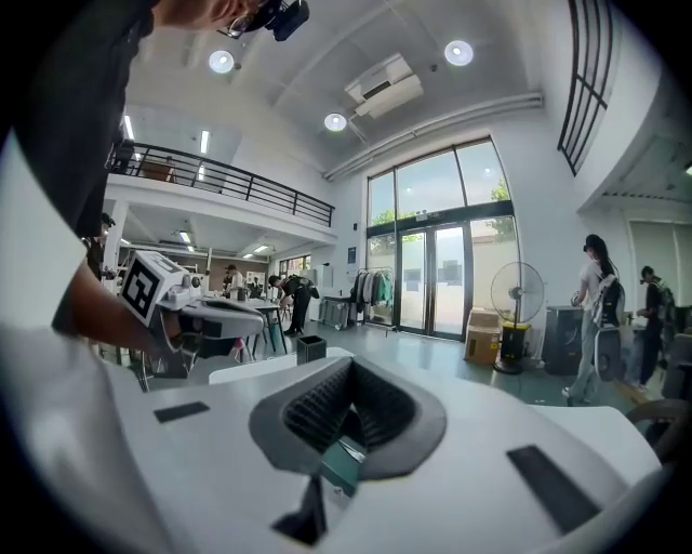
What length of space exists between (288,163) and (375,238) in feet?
12.223

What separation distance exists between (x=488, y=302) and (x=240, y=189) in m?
6.272

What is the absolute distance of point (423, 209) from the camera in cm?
364.4

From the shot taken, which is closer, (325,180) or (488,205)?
(488,205)

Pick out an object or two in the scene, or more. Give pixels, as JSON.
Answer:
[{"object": "box", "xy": [344, 465]}]

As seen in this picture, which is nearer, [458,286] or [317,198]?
[458,286]

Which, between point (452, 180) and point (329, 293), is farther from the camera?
point (329, 293)

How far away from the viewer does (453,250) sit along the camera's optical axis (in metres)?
3.160

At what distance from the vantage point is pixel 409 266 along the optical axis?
384.3cm

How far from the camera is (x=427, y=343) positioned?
2.977m

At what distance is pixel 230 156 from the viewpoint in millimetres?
4073

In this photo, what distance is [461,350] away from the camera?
250.6 centimetres

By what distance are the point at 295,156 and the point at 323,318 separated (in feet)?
17.280

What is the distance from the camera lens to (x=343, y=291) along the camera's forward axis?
15.660 ft

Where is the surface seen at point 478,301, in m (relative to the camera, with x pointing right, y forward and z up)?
(2.525, 2.748, -0.518)

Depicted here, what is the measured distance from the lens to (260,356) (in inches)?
83.02

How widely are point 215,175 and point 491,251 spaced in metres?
6.728

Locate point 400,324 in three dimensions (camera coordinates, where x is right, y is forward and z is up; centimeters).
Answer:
(123.1, 388.4, -121.5)
